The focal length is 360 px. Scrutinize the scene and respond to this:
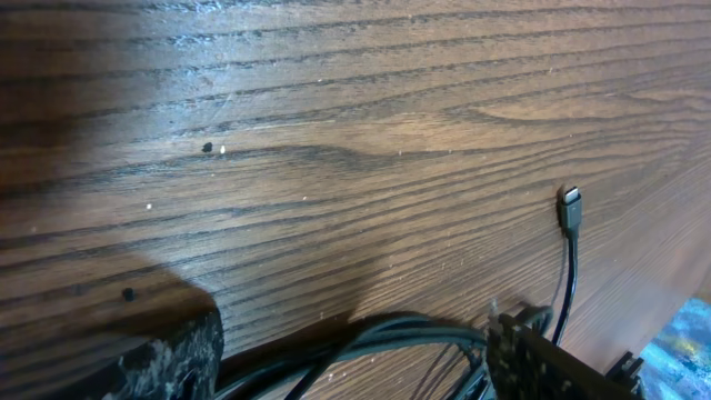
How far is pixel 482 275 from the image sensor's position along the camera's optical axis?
0.17 m

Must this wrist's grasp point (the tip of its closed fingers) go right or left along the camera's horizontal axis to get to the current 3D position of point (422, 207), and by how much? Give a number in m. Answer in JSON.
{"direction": "right", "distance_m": 0.024}

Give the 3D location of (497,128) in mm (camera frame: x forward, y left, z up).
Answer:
(139, -54, 28)

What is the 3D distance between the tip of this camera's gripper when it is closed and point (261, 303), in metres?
0.03

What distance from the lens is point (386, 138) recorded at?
0.354 ft

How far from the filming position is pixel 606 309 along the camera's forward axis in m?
0.35

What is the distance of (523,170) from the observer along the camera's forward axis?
0.532ft

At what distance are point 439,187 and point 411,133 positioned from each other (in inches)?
1.06

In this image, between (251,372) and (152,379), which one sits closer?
(152,379)

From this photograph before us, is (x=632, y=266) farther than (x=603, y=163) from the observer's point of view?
Yes

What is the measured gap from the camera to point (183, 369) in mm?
79

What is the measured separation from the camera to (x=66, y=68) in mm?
61

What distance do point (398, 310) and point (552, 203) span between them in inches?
4.33

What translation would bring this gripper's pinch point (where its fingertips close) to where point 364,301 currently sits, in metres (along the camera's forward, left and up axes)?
(0.033, -0.004, -0.002)

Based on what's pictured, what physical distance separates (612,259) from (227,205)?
329 millimetres

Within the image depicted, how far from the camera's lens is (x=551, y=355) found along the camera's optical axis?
6.9 cm

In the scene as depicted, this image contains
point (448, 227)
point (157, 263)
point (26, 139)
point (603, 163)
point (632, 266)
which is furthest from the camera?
point (632, 266)

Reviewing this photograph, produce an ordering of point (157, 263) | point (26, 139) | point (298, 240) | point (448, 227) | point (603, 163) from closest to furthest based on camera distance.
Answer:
point (26, 139) < point (157, 263) < point (298, 240) < point (448, 227) < point (603, 163)

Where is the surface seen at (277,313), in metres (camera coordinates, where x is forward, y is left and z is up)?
(0.107, 0.024, -0.033)

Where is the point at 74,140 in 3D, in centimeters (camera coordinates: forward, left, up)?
(6.5, 5.1, 1.1)

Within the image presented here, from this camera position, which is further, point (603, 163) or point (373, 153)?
point (603, 163)

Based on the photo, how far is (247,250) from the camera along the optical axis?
0.306 feet

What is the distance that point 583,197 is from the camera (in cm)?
21.5

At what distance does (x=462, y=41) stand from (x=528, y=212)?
0.10 m

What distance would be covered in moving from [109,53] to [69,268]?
43mm

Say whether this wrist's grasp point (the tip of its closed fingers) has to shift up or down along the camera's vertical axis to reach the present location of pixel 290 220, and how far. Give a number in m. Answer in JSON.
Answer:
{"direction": "up", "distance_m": 0.028}

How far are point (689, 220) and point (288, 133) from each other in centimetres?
54.7
